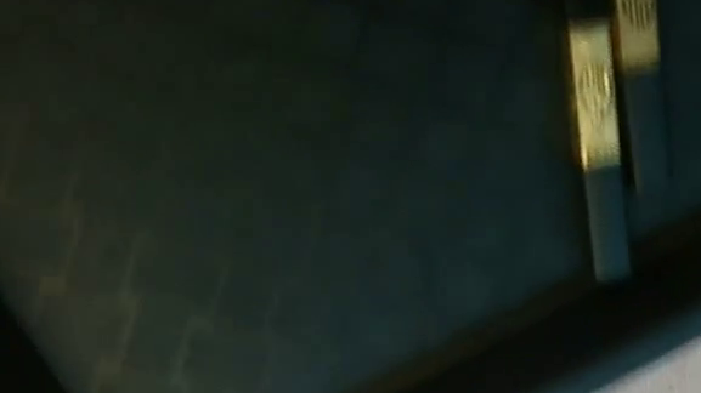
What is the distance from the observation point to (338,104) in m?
0.166

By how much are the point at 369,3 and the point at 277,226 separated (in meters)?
0.036

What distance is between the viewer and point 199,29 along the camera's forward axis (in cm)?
16.3

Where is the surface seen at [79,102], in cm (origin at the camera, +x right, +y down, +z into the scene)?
(-3.8, -1.3, 16.4)

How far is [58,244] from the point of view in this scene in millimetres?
168

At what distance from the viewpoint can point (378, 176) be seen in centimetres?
16.9

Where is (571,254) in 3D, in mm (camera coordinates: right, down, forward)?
(35, 9, 173)

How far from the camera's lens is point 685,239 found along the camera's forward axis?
0.556 feet

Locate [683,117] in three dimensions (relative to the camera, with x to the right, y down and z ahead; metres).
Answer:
(0.052, -0.013, 0.167)

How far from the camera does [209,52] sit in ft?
0.536

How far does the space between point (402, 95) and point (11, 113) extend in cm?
5.5

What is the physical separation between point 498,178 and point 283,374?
0.151ft

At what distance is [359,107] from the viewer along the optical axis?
0.546 ft

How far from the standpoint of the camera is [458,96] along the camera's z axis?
16.7cm

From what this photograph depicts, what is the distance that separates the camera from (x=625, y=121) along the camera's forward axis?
16.6 cm

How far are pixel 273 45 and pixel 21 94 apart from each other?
0.117 ft
